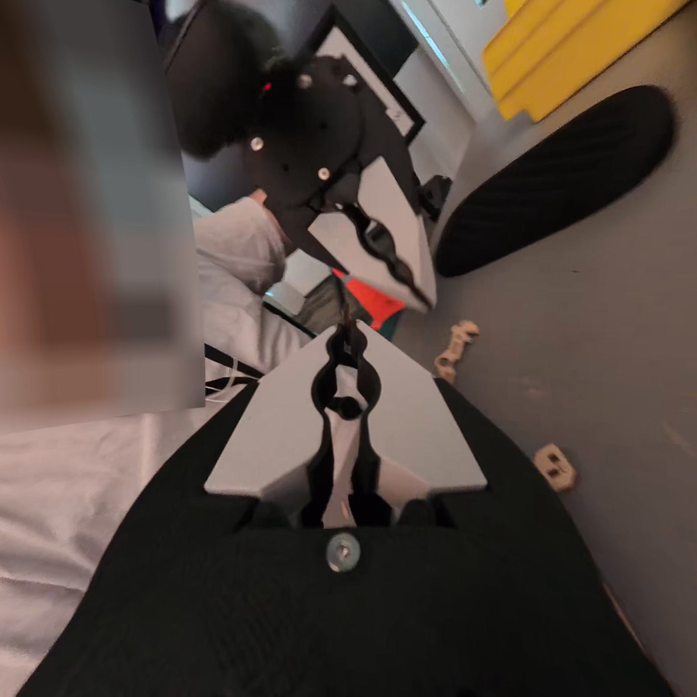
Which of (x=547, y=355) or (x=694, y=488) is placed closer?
(x=694, y=488)

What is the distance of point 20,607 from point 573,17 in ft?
2.181

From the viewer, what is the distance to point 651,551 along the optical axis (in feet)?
0.321

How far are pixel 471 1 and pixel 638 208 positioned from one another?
8.974 feet

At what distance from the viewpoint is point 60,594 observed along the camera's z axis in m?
0.226

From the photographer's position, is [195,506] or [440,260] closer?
[195,506]

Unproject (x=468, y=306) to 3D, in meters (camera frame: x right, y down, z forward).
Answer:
(0.102, -0.036, 0.250)

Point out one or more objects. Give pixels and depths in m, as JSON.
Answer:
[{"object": "table", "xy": [565, 339], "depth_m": 0.164}]

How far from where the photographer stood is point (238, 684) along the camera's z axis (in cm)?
3.8

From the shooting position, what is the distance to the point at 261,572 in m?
0.048

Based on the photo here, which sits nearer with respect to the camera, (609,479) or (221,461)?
(221,461)

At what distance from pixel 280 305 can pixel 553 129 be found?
3.898 meters

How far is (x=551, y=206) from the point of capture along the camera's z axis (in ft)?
0.692

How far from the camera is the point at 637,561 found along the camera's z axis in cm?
9.9

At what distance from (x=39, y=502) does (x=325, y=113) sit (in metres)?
0.348

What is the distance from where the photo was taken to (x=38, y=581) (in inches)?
8.61

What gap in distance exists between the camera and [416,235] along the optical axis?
0.184m

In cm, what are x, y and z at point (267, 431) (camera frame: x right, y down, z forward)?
(-2.2, 2.2, 7.8)
